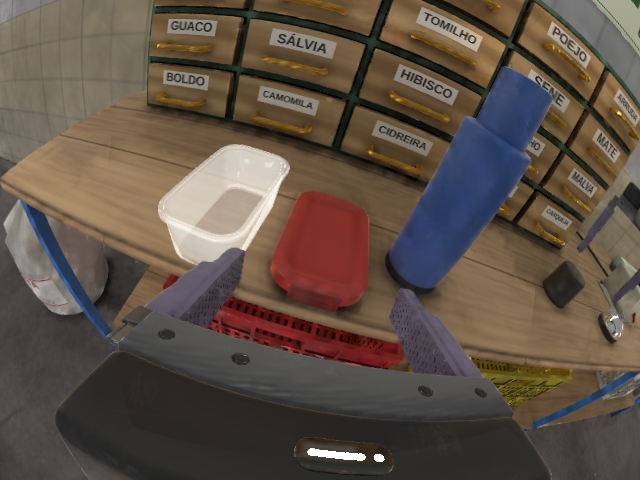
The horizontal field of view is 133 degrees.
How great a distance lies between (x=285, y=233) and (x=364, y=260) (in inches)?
3.48

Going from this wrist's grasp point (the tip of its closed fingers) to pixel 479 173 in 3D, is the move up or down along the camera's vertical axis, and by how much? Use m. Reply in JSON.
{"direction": "up", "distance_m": 0.087}

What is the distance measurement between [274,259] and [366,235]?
0.122 meters

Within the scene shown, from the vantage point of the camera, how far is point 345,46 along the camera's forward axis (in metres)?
0.367

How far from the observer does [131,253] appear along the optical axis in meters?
0.256

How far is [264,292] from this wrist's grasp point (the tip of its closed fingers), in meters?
0.094

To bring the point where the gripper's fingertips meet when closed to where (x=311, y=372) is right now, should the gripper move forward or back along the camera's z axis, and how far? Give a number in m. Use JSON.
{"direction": "back", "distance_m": 0.118}

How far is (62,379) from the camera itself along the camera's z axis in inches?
25.52

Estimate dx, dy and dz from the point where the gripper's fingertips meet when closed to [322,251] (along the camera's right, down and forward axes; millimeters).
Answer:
(3, -19, 106)

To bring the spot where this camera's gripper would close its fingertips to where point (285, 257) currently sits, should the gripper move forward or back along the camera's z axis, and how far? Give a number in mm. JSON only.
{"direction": "forward", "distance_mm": 79}

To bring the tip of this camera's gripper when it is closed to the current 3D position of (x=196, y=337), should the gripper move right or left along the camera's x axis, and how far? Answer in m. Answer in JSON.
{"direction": "left", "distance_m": 0.032}

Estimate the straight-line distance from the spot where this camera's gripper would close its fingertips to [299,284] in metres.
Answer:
0.065

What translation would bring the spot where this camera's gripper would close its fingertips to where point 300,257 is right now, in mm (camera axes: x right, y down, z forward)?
(-19, -14, 91)

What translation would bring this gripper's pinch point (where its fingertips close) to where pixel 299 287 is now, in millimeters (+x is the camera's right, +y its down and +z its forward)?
(-18, 12, 63)

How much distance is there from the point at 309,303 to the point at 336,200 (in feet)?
0.526

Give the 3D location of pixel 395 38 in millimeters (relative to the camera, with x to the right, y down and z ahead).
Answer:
(119, -317, 343)

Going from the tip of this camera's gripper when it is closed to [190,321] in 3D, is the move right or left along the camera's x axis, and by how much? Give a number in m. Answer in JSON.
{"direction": "left", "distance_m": 0.052}

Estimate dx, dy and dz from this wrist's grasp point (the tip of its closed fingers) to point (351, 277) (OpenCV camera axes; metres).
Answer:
(0.031, 0.006, 0.089)

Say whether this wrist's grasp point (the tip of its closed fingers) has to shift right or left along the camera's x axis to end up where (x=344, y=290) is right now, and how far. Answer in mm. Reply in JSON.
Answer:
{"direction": "right", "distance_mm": 23}

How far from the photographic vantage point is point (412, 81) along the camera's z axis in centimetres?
38.5
